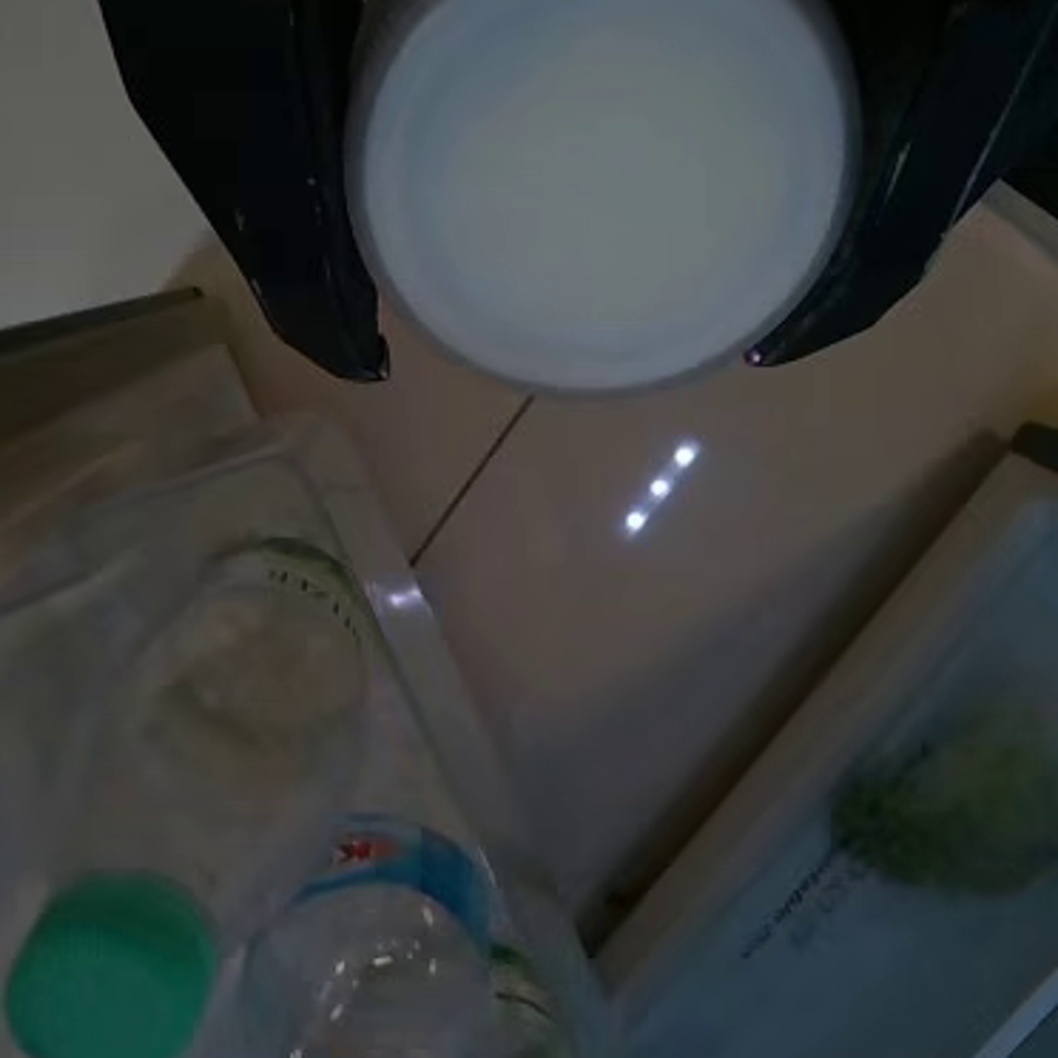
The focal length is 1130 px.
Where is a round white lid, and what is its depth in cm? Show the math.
Pixel: (601, 137)
Opposite edges: (354, 157), (851, 157)
Apparent span = 851 - 354 = 497 px
Real span ≈ 3.3 cm
Distance from the camera = focal length * real span / apparent span = 1130 * 3.3 / 497 = 7.5 cm
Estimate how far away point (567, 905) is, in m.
0.83
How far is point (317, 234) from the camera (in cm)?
8.1
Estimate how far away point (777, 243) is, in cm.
7.8
